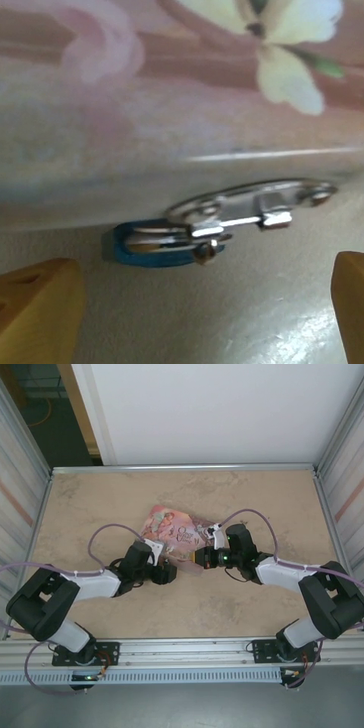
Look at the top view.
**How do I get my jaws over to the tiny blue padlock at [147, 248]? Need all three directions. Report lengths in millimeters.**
Left by 13 millimeters; up by 9 millimeters; back by 2 millimeters

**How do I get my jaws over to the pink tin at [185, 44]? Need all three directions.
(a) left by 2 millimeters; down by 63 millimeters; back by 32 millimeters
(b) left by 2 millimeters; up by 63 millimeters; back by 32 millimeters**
b

